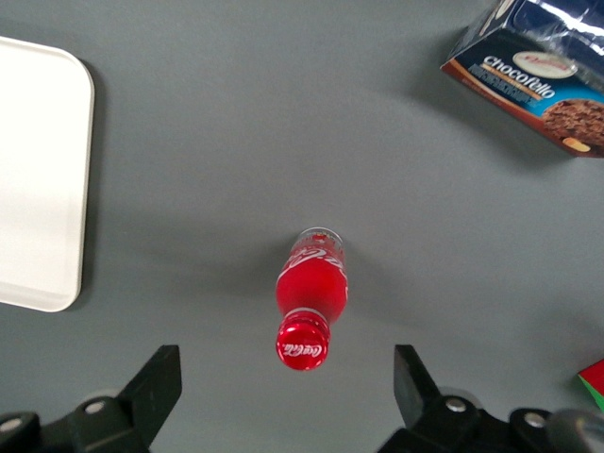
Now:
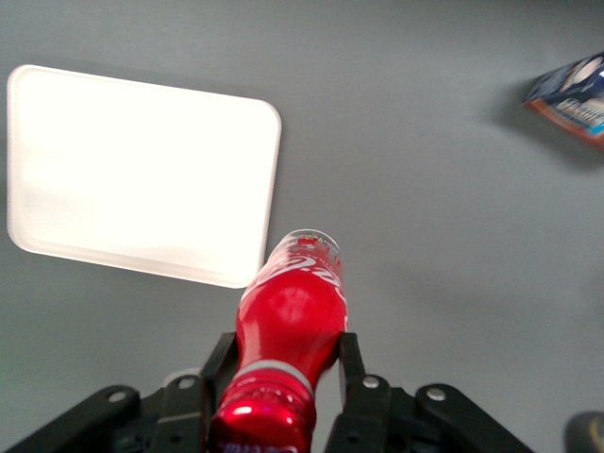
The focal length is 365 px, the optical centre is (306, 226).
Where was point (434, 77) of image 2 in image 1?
[316, 23]
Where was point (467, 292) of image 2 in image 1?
[366, 330]
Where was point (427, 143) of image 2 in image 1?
[308, 120]
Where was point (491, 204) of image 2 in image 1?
[399, 210]
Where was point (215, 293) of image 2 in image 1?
[25, 318]
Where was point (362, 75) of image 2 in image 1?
[213, 17]
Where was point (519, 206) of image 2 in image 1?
[438, 214]
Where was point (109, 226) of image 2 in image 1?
out of view
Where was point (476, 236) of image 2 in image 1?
[377, 254]
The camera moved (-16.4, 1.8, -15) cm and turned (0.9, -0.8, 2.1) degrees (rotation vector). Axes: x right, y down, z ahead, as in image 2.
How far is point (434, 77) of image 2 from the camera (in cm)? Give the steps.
Match in image 1: (316, 23)
Lens distortion: small
Corrected for the turn = (316, 23) rotated by (-0.9, 0.8, -2.1) degrees = (314, 30)
Disparity in x = 314 - 434 = -120 px
Pixels from centre = 314 - 306 = 8 px
Depth = (focal length * move right - pixels from centre * move ahead) / disparity = (365 * (-16.4) - 8 * (-15)) / (-120) = (-5986 - (-120)) / (-120) = -5866 / (-120) = 48.9 cm
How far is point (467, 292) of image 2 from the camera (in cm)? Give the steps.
Match in image 1: (366, 330)
Lens distortion: small
Corrected for the turn = (366, 330) rotated by (-0.9, 0.8, -2.1) degrees = (375, 334)
Disparity in x = 375 - 467 = -92 px
Pixels from centre = 375 - 306 = 69 px
Depth = (focal length * move right - pixels from centre * move ahead) / disparity = (365 * (-16.4) - 69 * (-15)) / (-92) = (-5986 - (-1035)) / (-92) = -4951 / (-92) = 53.8 cm
